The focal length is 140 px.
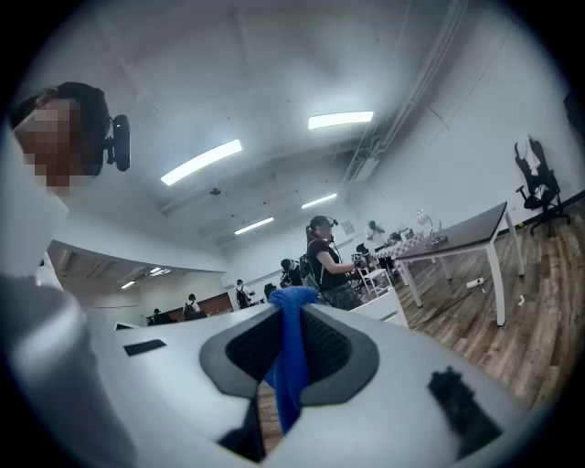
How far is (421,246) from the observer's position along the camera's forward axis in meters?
1.315

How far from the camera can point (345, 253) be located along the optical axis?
503.8cm

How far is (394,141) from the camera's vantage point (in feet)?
8.228

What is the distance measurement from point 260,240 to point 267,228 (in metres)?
0.526

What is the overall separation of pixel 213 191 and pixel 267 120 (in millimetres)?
1581

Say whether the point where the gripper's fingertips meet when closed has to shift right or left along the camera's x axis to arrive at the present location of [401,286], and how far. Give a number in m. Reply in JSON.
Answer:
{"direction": "right", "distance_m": 2.056}

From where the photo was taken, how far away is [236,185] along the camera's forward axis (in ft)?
9.674

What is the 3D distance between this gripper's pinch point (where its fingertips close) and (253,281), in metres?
5.115

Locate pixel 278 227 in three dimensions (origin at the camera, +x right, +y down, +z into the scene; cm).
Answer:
(-64.7, -31.5, 524.5)

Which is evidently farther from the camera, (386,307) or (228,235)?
(228,235)

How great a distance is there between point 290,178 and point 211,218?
251.4cm

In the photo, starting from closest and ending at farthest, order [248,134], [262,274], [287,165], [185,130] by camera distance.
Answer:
[185,130], [248,134], [287,165], [262,274]

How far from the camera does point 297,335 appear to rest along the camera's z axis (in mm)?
95

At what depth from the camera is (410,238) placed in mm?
2306

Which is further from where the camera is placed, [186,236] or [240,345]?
[186,236]

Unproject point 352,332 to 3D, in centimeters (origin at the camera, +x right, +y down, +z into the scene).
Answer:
(3.1, 5.3, 6.3)

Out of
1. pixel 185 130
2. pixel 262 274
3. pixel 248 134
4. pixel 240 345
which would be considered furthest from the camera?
pixel 262 274

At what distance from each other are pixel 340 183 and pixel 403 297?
13.102 ft

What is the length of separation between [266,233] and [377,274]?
3.945 meters

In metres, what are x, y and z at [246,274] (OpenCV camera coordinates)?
(-1.772, 1.432, 4.732)

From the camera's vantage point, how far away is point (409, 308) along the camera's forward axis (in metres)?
1.415

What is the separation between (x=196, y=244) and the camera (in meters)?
3.535

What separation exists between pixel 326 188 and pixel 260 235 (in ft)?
9.707

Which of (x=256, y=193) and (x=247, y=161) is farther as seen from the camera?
(x=256, y=193)

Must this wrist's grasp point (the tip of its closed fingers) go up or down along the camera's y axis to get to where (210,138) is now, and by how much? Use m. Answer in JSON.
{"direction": "up", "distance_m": 1.726}

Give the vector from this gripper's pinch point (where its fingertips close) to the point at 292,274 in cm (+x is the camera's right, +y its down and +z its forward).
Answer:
(-3.3, 68.1, 239.2)

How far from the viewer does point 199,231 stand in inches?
154.12
